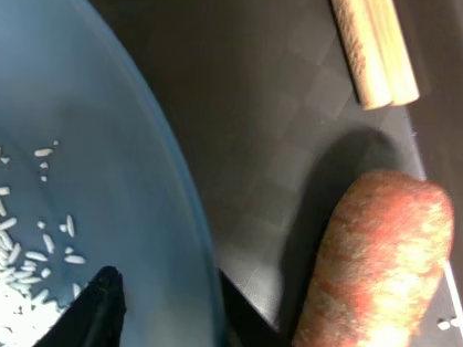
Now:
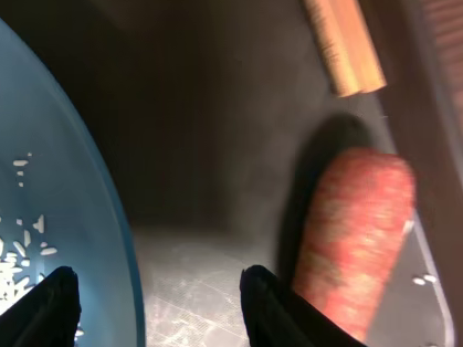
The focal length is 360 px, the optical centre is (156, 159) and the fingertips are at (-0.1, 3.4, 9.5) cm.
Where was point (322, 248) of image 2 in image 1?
[338, 290]
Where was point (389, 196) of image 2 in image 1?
[425, 234]
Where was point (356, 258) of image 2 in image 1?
[381, 306]
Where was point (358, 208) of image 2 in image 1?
[386, 246]
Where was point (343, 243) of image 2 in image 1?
[365, 287]
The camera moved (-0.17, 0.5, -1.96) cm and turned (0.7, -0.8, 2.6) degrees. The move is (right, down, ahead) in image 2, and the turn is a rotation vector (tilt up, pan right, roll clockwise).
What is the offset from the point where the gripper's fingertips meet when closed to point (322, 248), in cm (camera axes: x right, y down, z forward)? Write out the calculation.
Match in image 1: (338, 290)
Lens distortion: small
Without the rotation = (338, 290) rotated by (-0.7, 0.8, -2.6) degrees = (351, 287)
Disparity in y = 287 - 248 = 39 px
Pixels from centre = 287 - 159 = 128 px
Depth = (focal length · move down - pixels from centre · move ahead) / disparity = (360 · 0.5 - 128 · (-1.96)) / 39 = (180 - (-250.88)) / 39 = 430.88 / 39 = 11.0 cm
Right of the camera = (x - centre x) · depth / focal length = (322 - 156) · 11.0 / 360 = 5.1 cm
Down from the camera = (y - centre y) · depth / focal length = (248 - 159) · 11.0 / 360 = 2.7 cm
Offset = (right, down, depth) - fingertips = (5.1, 2.7, 11.0) - (-0.1, 3.4, 9.5) = (5.2, -0.7, 1.5) cm
If I closed now, would that point be between the fingertips? no
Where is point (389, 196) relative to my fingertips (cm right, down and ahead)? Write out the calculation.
Match in image 1: (425, 234)
Lens distortion: small
Without the rotation = (425, 234) rotated by (-0.7, 0.8, -2.6) degrees = (437, 227)
Disparity in x = 437 - 389 = 48 px
Pixels from centre = 437 - 156 = 281 px
Depth = (focal length · move right - pixels from centre · move ahead) / disparity = (360 · (-0.17) - 281 · (-1.96)) / 48 = (-61.2 - (-550.76)) / 48 = 489.56 / 48 = 10.2 cm
Right of the camera = (x - centre x) · depth / focal length = (389 - 156) · 10.2 / 360 = 6.6 cm
Down from the camera = (y - centre y) · depth / focal length = (196 - 159) · 10.2 / 360 = 1.0 cm
Offset = (right, down, depth) - fingertips = (6.6, 1.0, 10.2) - (-0.1, 3.4, 9.5) = (6.7, -2.4, 0.7) cm
If I closed now, would that point be between the fingertips? no
